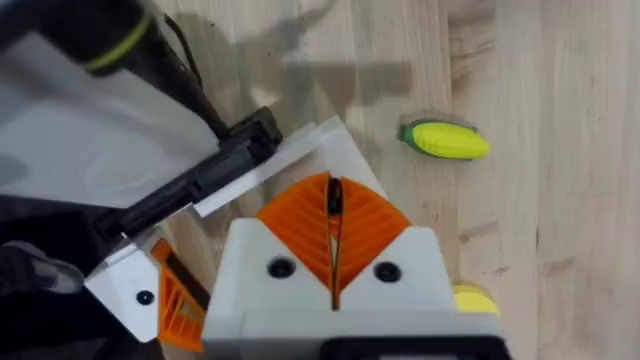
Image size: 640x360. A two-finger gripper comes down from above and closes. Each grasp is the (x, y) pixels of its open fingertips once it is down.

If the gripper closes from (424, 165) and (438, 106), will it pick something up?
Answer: Yes

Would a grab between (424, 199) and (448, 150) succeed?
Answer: No

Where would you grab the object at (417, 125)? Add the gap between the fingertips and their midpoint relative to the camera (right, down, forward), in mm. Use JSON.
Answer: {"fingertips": [[434, 165], [449, 111]], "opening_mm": 56, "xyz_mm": [121, -36, 376]}

